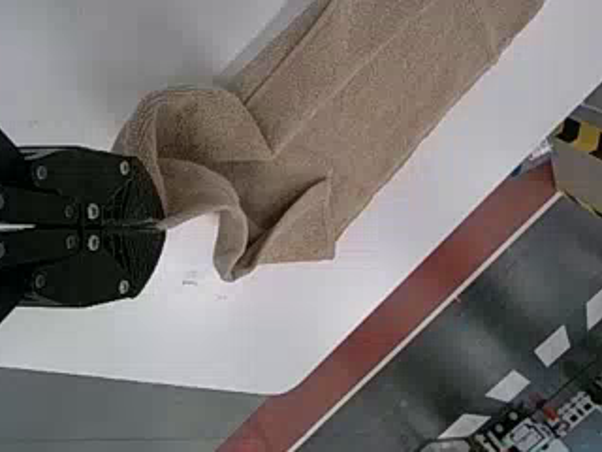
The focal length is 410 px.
The distance from the point at [420, 334] to the towel seen at [386, 104] is three hundred two centimetres.
The camera's distance to the towel seen at [386, 104] comes out to thirty-eight centimetres.
From the point at [512, 415] to the point at [569, 289] it is four hundred seventy-six centimetres.
